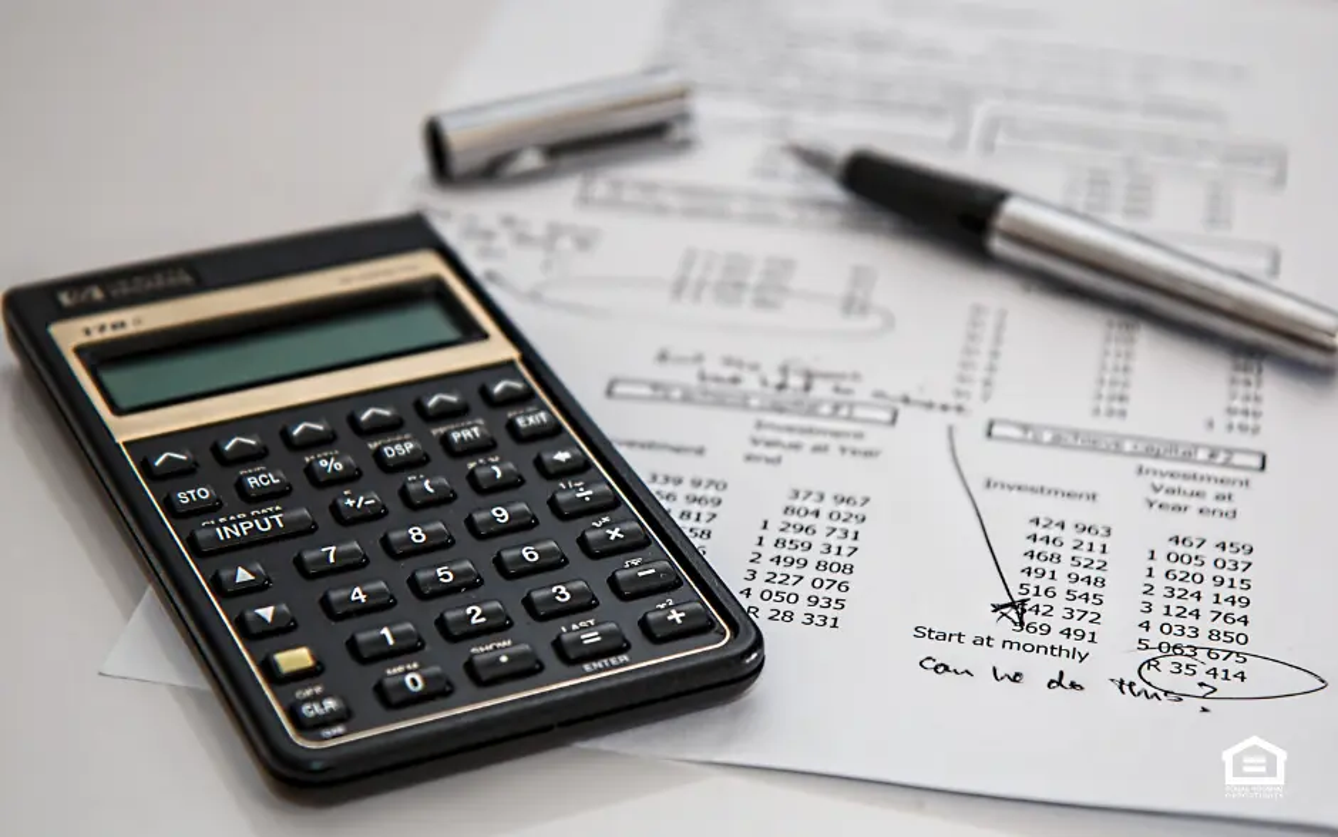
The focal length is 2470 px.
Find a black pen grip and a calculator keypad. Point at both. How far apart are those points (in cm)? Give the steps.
Black pen grip: at (925, 197), depth: about 50.1 cm
Calculator keypad: at (420, 553), depth: about 39.7 cm
Offset in the image plane: about 11.4 cm
Depth offset = 50.1 - 39.7 = 10.4 cm
Total distance = sqrt(offset in the image plane^2 + depth offset^2) = sqrt(11.4^2 + 10.4^2) = 15.4 cm
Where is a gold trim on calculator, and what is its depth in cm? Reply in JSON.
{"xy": [316, 393], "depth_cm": 42.9}
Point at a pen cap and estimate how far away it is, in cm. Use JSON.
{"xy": [560, 124], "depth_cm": 53.0}
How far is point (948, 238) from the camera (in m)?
0.501
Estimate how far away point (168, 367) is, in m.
0.434
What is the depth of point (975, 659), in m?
0.397
